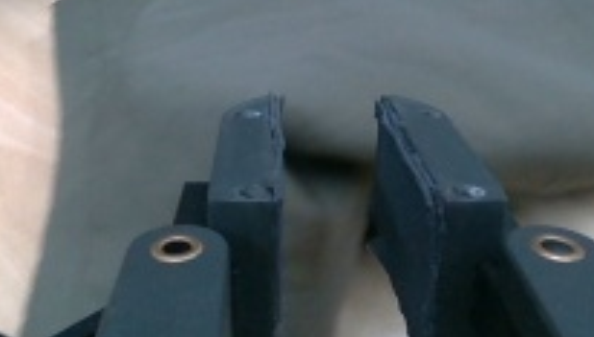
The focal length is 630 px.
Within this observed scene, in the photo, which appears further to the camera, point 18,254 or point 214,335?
point 18,254

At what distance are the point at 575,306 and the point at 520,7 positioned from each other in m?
0.172

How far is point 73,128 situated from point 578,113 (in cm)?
15.5

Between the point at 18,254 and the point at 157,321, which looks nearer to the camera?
the point at 157,321

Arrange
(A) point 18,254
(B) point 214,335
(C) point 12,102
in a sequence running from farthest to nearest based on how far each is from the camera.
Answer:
(C) point 12,102 → (A) point 18,254 → (B) point 214,335

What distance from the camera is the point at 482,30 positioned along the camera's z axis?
0.668 ft

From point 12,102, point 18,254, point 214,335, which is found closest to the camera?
point 214,335

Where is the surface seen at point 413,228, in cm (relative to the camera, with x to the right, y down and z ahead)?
(1.5, 0.8, 8.4)

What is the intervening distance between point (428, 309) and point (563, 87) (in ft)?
0.389

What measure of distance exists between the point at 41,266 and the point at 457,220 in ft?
0.483

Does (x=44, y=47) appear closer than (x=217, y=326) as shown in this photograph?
No

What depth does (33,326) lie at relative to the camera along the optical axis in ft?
0.575

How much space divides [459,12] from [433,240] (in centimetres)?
15.3

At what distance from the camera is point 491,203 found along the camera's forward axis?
0.074 metres

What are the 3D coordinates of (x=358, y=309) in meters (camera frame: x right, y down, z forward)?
(0.016, 0.037, 0.172)

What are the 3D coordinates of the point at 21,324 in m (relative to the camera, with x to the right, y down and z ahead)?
(-0.078, 0.044, 0.179)

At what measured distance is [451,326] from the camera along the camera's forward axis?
3.18 inches

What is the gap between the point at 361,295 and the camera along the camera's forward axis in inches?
6.88

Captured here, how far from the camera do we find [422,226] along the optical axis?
0.080 meters

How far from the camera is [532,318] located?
0.064m

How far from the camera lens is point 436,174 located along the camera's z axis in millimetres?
80

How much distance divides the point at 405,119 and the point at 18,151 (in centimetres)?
16.6

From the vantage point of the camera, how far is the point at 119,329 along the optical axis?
58mm
